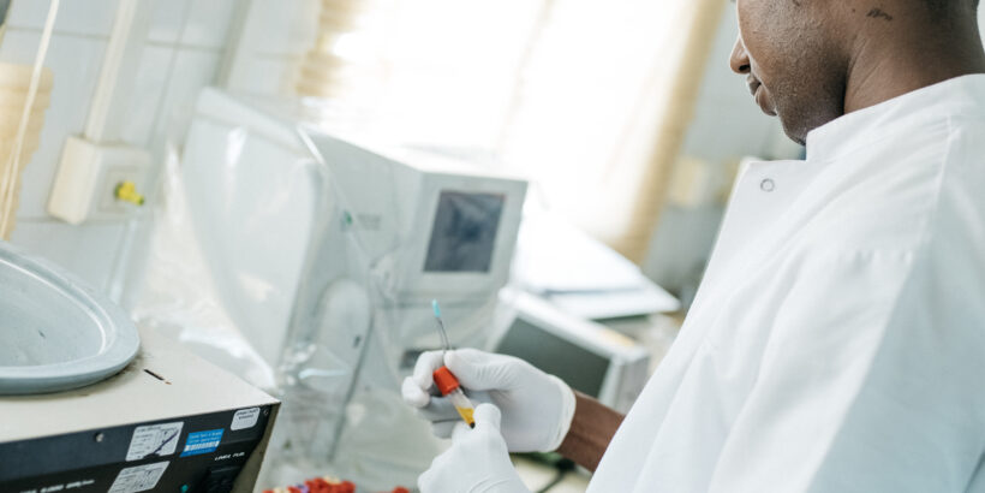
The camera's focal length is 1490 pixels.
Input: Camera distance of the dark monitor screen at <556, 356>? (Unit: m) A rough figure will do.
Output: I'd say 1.84 metres.
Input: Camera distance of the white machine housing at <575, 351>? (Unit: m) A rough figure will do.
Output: I'd say 1.84 metres.
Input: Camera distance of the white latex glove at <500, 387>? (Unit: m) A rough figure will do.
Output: I'd say 1.34 metres.
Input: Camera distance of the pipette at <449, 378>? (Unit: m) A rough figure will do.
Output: I'd say 1.28 metres.
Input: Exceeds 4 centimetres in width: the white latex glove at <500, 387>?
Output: yes
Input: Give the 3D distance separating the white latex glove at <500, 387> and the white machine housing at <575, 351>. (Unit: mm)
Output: They're about 508 millimetres apart.
